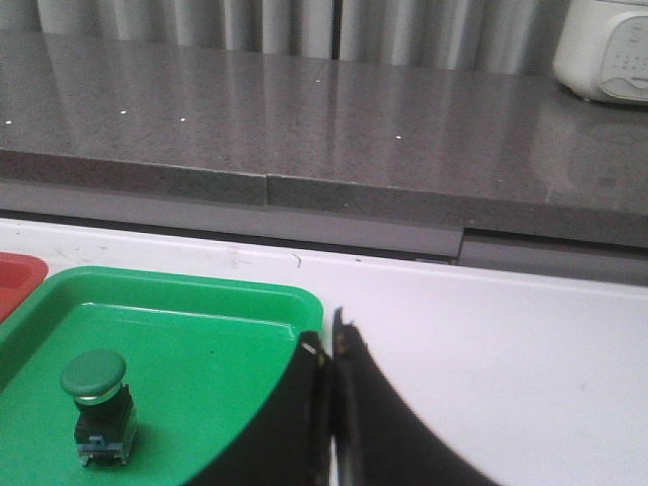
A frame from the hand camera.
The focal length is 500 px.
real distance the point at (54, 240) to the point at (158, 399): 0.291 m.
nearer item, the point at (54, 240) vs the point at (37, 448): The point at (37, 448).
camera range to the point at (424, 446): 0.069 m.
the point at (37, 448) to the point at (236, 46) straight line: 0.902 m.
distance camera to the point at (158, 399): 0.389 m.
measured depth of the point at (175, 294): 0.476 m.
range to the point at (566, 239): 0.550 m.
